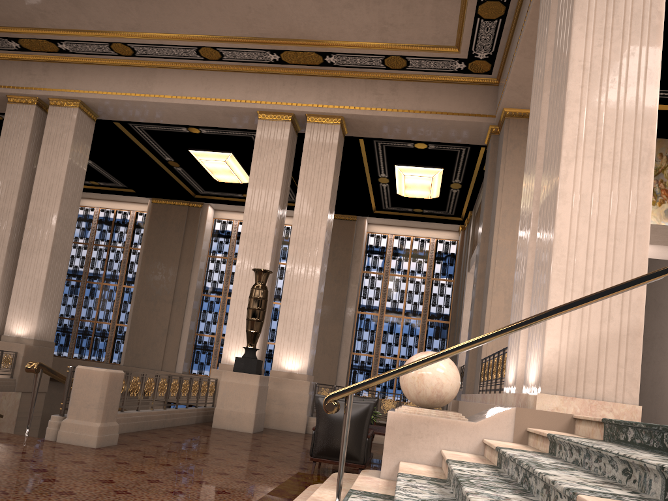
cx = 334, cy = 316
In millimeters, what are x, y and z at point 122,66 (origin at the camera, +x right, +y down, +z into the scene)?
(-4539, -5367, 12324)

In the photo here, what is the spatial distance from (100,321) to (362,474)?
17327 mm

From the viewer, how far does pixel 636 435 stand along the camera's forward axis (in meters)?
3.08

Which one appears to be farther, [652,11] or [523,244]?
[523,244]

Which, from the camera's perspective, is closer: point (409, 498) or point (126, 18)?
point (409, 498)

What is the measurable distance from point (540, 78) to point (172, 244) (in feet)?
49.4

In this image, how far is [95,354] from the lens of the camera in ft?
64.1

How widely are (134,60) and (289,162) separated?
398 centimetres

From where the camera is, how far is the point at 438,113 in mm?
11268

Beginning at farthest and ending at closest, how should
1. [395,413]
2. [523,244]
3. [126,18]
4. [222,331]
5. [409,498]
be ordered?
[222,331] → [126,18] → [523,244] → [395,413] → [409,498]

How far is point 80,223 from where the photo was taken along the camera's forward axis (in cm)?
2028

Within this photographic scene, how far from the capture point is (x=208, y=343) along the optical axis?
19.1 meters

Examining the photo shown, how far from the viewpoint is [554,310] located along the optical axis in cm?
375

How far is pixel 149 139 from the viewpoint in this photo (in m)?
14.6

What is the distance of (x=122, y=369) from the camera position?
18310 mm

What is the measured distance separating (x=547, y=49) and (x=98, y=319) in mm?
17492

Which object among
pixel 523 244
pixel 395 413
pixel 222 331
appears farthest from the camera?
pixel 222 331

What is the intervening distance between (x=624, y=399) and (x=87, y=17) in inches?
457

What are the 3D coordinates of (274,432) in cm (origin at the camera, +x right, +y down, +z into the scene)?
(-105, 205, 1018)

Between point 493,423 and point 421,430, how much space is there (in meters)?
0.54

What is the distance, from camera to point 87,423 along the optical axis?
19.5 feet

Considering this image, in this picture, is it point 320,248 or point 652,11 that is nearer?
point 652,11

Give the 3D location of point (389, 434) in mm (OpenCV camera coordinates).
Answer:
(422, 907, 4404)
